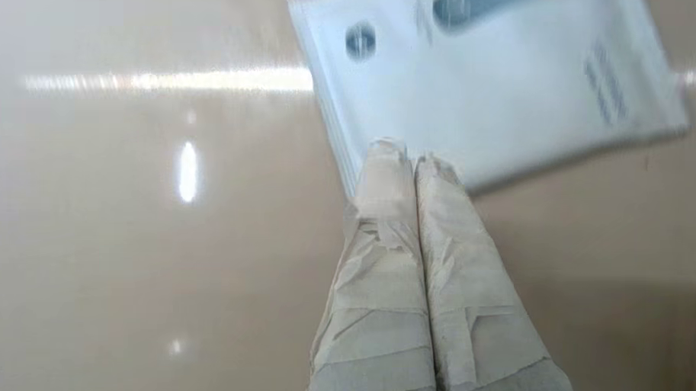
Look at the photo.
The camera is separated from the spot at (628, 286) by 17.3 cm.
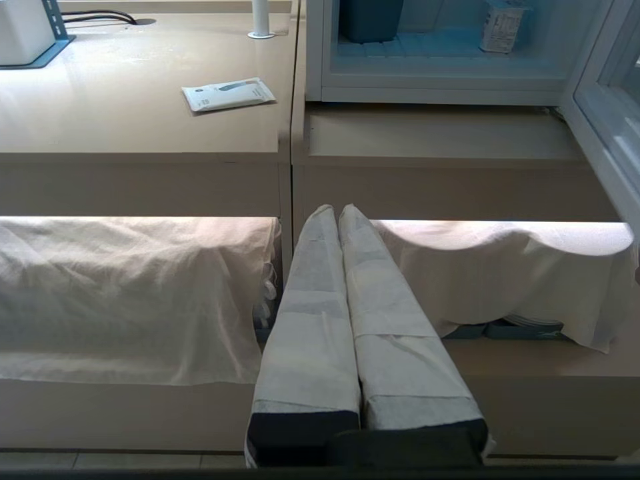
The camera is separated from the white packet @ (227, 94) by 63.4 cm.
